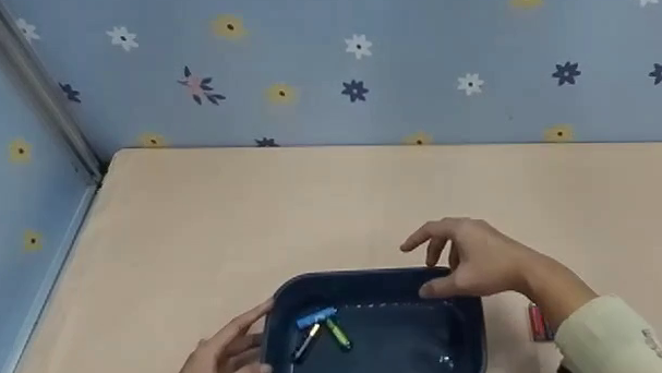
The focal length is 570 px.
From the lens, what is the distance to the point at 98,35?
2.712ft

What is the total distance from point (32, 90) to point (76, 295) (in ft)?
0.94

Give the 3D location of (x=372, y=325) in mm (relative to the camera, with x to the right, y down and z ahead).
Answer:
(51, 173, 708)

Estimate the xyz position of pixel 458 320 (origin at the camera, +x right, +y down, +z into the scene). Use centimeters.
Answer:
(15.1, 16.0, 66.3)

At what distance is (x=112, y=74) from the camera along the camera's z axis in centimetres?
87.4

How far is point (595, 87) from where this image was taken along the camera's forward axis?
30.40 inches

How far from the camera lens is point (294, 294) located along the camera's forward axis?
2.388 feet

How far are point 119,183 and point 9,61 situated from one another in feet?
0.67

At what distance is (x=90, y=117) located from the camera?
93.4cm

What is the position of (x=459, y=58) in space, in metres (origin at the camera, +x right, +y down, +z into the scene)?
(0.175, -0.173, 0.774)

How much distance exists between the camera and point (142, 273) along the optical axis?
31.49 inches

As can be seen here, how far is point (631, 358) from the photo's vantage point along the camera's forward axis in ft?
1.31

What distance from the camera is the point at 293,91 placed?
0.85m

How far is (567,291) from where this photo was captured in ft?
1.57
